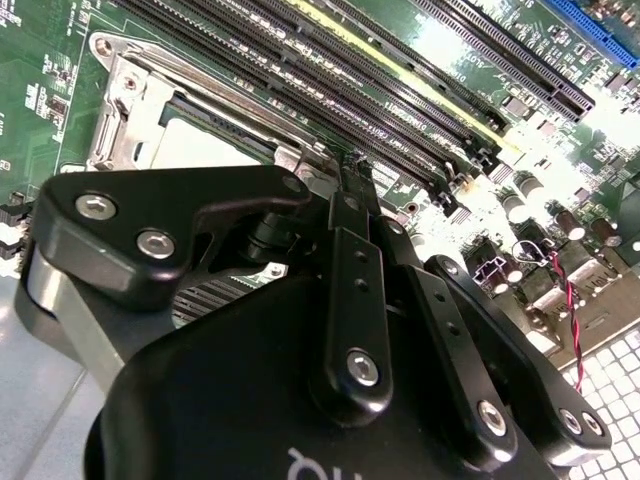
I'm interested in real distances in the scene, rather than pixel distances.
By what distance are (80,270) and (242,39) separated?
9.1 cm

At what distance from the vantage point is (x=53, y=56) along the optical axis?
0.135 meters

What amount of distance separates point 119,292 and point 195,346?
0.019m

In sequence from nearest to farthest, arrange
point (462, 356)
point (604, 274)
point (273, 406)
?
point (273, 406) → point (462, 356) → point (604, 274)

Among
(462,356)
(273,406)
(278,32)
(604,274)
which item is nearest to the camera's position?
(273,406)

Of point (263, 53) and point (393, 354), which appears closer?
point (393, 354)

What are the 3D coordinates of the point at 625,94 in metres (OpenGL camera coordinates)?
(0.105, 0.049, -0.134)

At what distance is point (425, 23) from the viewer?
12.4 cm

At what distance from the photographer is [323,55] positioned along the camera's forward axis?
129 mm

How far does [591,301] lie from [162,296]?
17.2cm

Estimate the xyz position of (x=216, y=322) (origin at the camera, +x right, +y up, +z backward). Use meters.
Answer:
(-0.018, -0.015, -0.071)

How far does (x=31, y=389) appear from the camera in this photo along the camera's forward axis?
0.515 ft

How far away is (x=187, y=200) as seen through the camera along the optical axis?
0.088 meters

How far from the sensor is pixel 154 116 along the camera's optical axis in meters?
0.138

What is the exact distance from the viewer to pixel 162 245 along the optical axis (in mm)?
74

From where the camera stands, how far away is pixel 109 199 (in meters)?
0.077

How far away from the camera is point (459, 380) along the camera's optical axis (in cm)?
7.5

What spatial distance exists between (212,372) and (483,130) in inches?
4.55

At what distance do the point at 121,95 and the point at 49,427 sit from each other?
12.9 cm

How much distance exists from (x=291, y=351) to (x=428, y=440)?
0.029m

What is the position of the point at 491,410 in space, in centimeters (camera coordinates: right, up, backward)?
(3.2, -3.2, -7.3)

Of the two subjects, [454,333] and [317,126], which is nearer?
[454,333]

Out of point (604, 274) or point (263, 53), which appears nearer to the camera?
point (263, 53)
